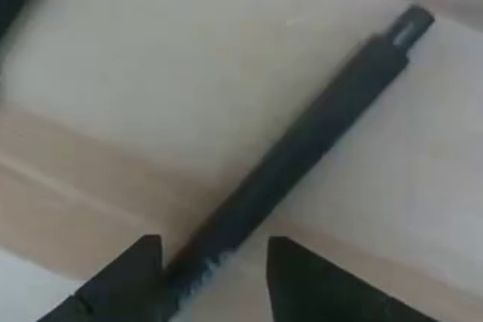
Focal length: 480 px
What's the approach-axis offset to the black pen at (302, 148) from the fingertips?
0.8 centimeters from the fingertips.
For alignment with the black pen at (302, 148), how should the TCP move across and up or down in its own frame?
Move the gripper 1.9 centimeters right and 2.3 centimeters up.
